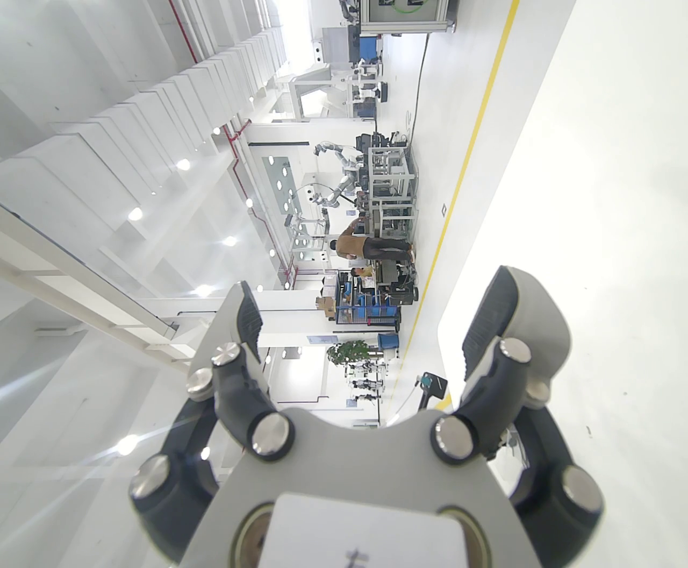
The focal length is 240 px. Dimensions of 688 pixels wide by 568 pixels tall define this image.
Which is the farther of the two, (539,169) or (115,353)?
(115,353)

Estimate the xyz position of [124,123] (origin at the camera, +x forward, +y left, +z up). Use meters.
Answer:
(2.936, 2.946, 1.746)

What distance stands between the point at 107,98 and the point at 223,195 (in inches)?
100.15

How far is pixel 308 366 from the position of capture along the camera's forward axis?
7.45m

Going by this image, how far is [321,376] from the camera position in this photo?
289.34 inches

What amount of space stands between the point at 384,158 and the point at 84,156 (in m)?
3.75

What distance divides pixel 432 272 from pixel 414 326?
1.49 meters

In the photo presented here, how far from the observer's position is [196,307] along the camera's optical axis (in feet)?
18.66

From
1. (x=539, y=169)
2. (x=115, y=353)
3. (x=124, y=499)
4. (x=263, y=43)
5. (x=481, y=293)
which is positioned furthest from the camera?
(x=263, y=43)

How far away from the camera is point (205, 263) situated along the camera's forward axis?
556.9 cm

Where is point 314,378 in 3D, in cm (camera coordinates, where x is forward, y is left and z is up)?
(736.4, 154.9, -347.8)

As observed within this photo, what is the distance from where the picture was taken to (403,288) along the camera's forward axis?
14.342 feet

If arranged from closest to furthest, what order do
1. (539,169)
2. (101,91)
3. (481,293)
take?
(539,169) → (481,293) → (101,91)

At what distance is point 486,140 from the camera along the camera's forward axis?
1.82 m

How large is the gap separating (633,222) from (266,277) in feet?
26.10

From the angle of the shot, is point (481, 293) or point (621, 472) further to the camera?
point (481, 293)

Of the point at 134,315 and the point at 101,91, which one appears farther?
the point at 134,315

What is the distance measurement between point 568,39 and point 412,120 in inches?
168.10

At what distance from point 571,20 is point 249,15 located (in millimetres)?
7904

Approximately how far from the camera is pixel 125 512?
12.290 feet

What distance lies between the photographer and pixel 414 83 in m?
3.65

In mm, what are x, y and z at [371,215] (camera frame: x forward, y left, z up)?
(4283, -122, 894)

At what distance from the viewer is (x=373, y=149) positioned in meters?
4.04
